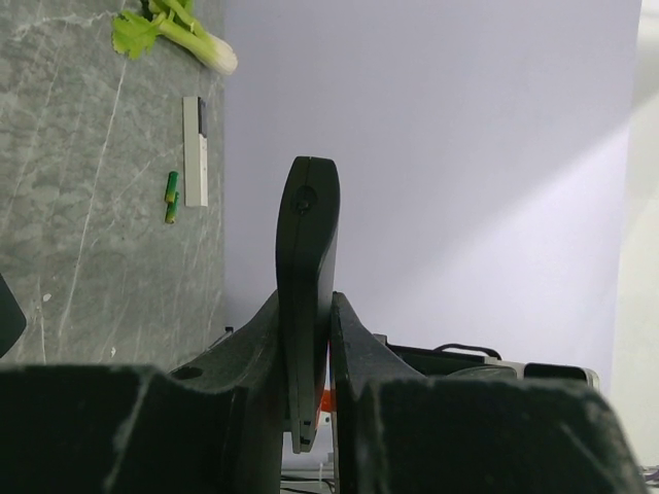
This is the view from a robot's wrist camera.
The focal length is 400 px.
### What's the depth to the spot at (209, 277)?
68.4 centimetres

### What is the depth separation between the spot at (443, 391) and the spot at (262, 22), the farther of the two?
79.7 centimetres

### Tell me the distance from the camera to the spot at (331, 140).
83.4 centimetres

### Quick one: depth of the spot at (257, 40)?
83.0 centimetres

